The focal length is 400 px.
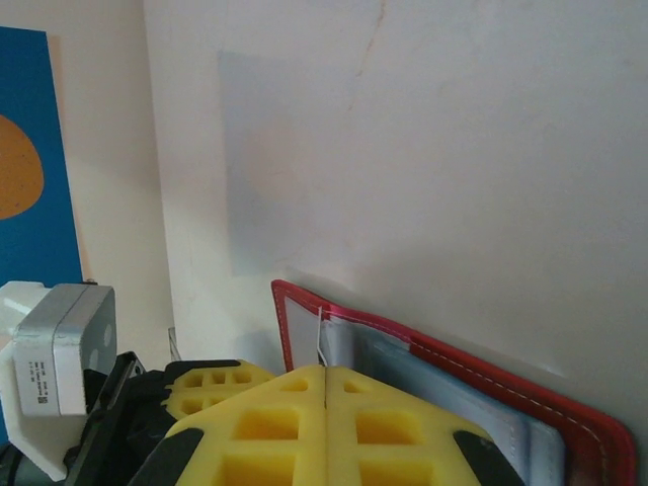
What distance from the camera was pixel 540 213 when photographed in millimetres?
83

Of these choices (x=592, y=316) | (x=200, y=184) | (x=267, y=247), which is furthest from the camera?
(x=200, y=184)

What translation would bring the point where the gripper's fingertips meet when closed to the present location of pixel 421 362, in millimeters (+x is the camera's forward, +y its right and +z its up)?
(21, 28, -1)

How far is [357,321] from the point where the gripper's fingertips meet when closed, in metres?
0.053

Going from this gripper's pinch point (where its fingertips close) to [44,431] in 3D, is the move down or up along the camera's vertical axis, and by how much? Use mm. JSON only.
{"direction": "down", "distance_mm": 43}

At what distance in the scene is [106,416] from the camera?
0.184 m

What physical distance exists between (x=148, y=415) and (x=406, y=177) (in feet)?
0.526

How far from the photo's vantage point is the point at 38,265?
61.8 centimetres

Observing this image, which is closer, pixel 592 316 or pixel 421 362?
pixel 592 316

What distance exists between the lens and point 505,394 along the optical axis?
92 millimetres

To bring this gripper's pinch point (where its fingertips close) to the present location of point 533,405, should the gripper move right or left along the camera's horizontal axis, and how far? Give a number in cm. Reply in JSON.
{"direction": "right", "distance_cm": 4.5}

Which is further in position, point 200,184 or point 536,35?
point 200,184

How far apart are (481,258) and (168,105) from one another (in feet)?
1.557

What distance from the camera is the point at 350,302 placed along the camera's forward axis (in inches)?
6.10

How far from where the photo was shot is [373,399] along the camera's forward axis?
7.4cm

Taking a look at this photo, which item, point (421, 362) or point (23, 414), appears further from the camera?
point (23, 414)

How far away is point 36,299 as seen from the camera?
6.65 inches

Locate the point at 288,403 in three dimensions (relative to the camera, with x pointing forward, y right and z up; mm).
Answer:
(72, -6, -29)

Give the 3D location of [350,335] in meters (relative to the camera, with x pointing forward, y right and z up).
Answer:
(0.148, 0.011, -0.034)

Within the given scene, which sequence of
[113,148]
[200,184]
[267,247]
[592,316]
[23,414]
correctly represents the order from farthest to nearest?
[113,148] > [200,184] > [267,247] > [23,414] > [592,316]

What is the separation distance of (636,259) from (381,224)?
73mm

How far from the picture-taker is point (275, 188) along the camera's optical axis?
209mm

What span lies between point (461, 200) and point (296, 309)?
10.6cm

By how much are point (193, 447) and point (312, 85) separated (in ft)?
0.464

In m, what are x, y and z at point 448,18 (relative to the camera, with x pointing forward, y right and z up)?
(0.098, 0.031, 0.056)

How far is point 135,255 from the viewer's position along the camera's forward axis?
685 mm

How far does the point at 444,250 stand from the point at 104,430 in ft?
0.552
